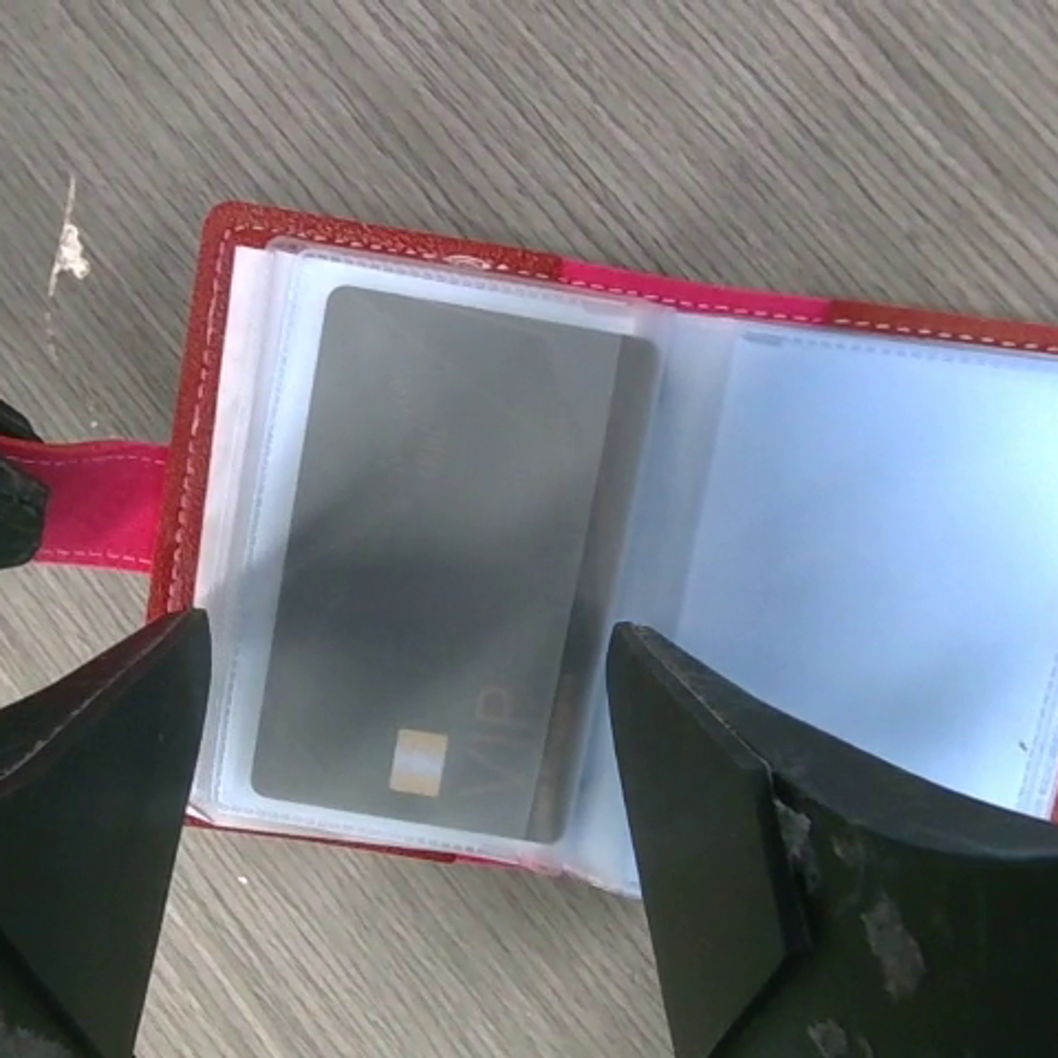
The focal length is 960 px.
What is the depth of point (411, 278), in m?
0.148
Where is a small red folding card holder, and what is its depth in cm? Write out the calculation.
Pixel: (519, 446)
Endpoints: (551, 870), (638, 274)
Size in the image = sqrt((638 - 551)^2 + (870 - 274)^2) = 602 px
Real size ≈ 10.0 cm
Depth = focal length * real size / size in the image = 960 * 10.0 / 602 = 15.9 cm
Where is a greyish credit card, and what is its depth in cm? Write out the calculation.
Pixel: (479, 406)
Endpoints: (406, 821), (496, 313)
Size in the image = sqrt((496 - 406)^2 + (821 - 313)^2) = 516 px
Real size ≈ 8.5 cm
Depth = focal length * real size / size in the image = 960 * 8.5 / 516 = 15.8 cm
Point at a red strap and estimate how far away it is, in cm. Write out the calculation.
Pixel: (104, 474)
Endpoints: (55, 561), (67, 445)
Size in the image = sqrt((67 - 55)^2 + (561 - 445)^2) = 117 px
Real size ≈ 1.8 cm
Depth = focal length * real size / size in the image = 960 * 1.8 / 117 = 14.8 cm
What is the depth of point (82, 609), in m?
0.195
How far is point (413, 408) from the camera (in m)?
0.150
